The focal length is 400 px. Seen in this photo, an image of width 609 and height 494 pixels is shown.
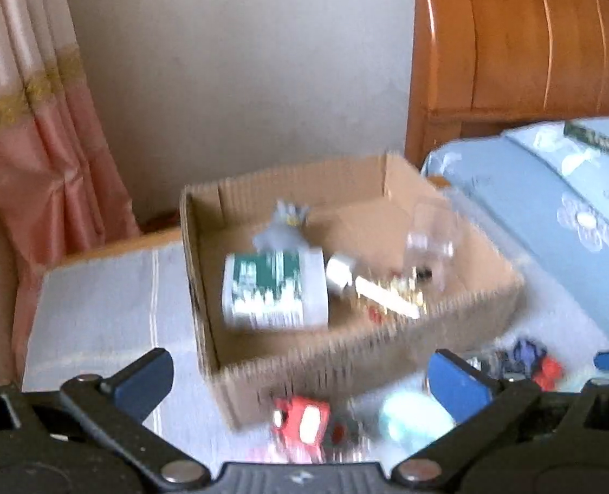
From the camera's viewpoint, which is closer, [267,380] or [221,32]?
[267,380]

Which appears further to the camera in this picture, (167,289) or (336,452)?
(167,289)

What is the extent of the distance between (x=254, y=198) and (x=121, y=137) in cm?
58.5

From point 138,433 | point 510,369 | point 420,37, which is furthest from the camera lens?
point 420,37

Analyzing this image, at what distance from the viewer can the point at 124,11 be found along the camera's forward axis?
68.4 centimetres

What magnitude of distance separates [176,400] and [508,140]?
35.53 inches

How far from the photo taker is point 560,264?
0.56 meters

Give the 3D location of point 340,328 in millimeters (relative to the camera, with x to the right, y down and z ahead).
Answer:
(31, 69, 339)

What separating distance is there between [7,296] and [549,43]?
4.300 ft

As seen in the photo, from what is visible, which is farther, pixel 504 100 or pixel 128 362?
pixel 504 100

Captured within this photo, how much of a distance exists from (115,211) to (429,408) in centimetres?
68.6

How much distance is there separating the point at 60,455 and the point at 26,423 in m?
0.02

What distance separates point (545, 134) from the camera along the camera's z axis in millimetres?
775

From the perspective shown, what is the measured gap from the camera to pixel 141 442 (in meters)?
0.07

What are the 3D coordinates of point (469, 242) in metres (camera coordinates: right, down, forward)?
(0.153, -0.005, 0.353)

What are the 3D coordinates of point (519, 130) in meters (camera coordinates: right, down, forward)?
(0.513, -0.280, 0.837)

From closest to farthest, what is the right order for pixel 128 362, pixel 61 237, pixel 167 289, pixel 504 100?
pixel 128 362 → pixel 167 289 → pixel 61 237 → pixel 504 100

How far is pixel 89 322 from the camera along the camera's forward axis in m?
0.36

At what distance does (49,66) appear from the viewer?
49.3 centimetres

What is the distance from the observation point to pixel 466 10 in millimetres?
709

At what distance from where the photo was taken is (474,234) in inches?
13.44

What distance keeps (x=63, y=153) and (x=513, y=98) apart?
953mm

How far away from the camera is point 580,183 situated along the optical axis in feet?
2.25
